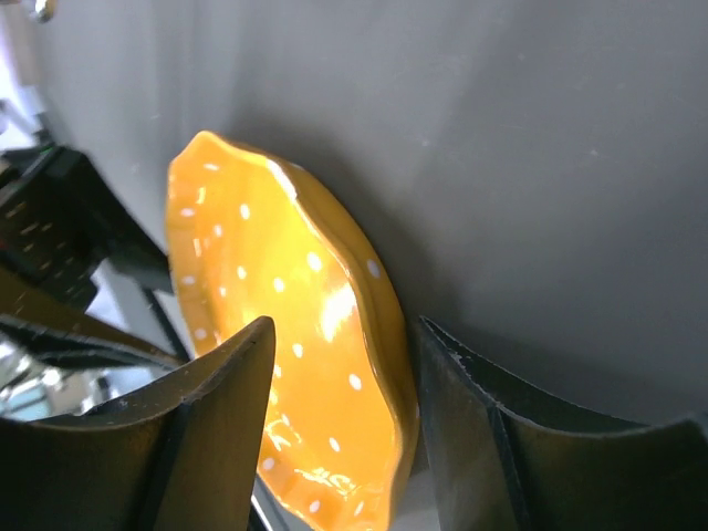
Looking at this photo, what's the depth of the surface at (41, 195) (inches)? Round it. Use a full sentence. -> From where the picture was taken, the surface at (41, 195) is about 9 in away.
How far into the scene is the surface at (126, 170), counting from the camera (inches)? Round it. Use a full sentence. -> In camera coordinates, the surface at (126, 170) has a depth of 15 in.
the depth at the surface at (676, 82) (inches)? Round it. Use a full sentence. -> The camera is separated from the surface at (676, 82) by 3 in.
